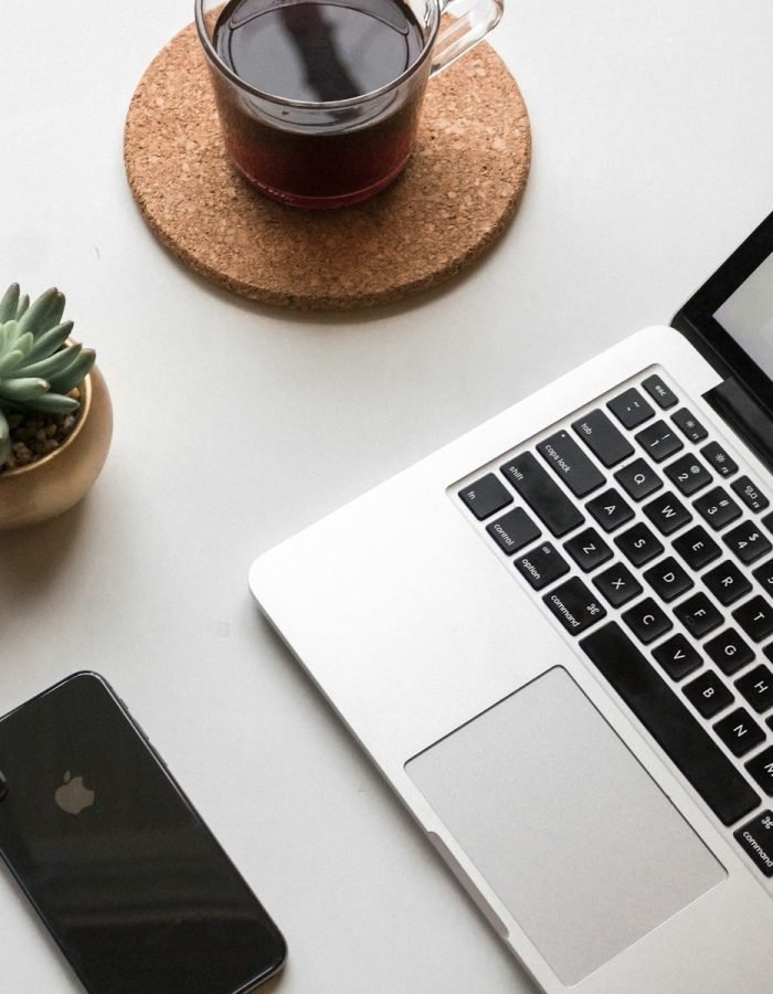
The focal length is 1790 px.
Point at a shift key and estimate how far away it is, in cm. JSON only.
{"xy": [542, 494], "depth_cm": 73.3}
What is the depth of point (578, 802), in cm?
69.1
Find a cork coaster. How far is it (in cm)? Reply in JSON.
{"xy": [342, 240], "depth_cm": 77.8}
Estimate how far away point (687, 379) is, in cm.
75.8
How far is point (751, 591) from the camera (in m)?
0.719
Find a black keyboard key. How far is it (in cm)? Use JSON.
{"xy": [670, 723], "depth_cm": 69.9}
